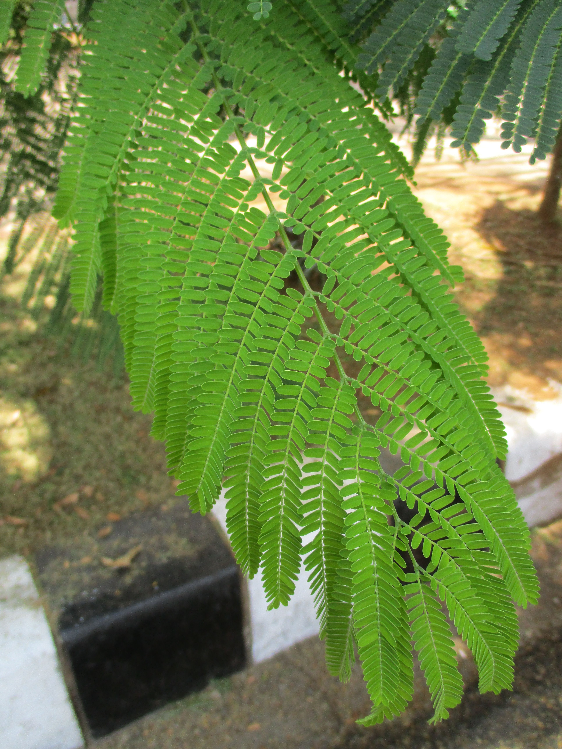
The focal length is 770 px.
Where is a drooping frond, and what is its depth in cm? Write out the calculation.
Pixel: (434, 647)
Endpoints: (416, 574), (447, 716)
Size in the image = √((447 − 416)² + (716 − 574)²) = 145 px
Actual size ≈ 5.9 cm
Distance from the camera = focal length × actual size / size in the image = 770 × 5.9 / 145 = 31.3 cm
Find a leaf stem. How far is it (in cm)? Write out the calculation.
Pixel: (273, 209)
Endpoints: (192, 20), (360, 419)
Size in the image = √((360 − 192)² + (419 − 20)²) = 433 px
Actual size ≈ 18.4 cm
Distance from the camera = focal length × actual size / size in the image = 770 × 18.4 / 433 = 32.7 cm
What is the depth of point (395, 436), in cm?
32.2
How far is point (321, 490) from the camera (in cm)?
31.0
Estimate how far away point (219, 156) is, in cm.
34.2
